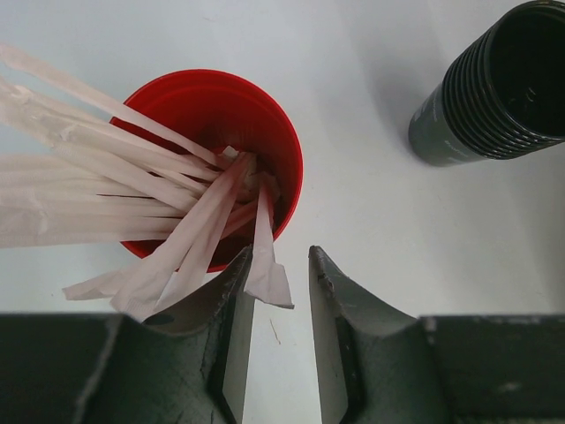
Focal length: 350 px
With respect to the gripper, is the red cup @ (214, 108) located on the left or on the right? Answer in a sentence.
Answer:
To line up with the red cup @ (214, 108), the gripper must shift left.
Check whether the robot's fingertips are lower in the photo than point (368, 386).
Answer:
No.
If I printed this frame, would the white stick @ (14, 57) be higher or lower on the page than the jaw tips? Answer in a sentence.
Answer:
In the frame, the white stick @ (14, 57) appears higher than the jaw tips.
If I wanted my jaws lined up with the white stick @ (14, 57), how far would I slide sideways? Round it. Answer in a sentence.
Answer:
Seen from the wrist camera, the white stick @ (14, 57) is offset from the fingertips by 9 cm left.
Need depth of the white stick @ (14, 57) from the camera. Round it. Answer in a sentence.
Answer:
Along the camera's viewing axis, the white stick @ (14, 57) is 12 cm out.
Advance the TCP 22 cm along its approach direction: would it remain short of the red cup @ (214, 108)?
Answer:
no
